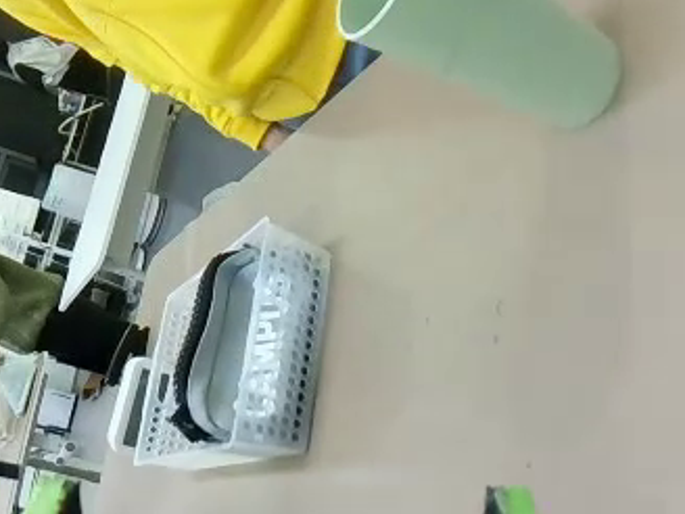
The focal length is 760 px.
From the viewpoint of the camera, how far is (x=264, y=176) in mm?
938

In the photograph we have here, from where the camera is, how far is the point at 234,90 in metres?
0.892

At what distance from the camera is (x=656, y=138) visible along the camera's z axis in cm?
39.2

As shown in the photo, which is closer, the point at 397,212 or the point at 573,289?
the point at 573,289

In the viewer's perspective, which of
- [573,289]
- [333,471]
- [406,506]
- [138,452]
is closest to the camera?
[573,289]

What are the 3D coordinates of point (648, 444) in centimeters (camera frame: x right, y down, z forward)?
(15.1, 8.9, 33.8)

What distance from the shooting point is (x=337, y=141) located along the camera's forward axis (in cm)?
77.5

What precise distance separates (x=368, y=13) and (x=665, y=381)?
259 mm

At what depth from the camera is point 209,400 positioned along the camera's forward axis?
2.073ft

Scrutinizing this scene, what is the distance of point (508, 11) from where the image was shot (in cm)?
38.8

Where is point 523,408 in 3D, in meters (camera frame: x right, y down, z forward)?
(0.106, 0.087, 0.424)

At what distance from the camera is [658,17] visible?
1.348 ft

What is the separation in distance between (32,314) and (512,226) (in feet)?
7.325

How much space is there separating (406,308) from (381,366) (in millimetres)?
49

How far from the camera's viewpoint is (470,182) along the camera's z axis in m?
0.542

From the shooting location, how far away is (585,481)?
0.364 meters

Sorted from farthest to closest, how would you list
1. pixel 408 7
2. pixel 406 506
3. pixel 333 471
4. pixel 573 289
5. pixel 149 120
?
pixel 149 120 > pixel 333 471 > pixel 406 506 > pixel 573 289 > pixel 408 7

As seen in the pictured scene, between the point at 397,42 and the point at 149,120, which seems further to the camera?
the point at 149,120

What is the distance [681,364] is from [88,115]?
21.167 ft

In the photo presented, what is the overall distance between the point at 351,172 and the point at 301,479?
0.291 m

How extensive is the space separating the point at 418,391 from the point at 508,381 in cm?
9.1

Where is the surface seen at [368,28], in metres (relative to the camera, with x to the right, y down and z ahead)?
(0.016, -0.121, 0.388)

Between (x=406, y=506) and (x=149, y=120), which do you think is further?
(x=149, y=120)
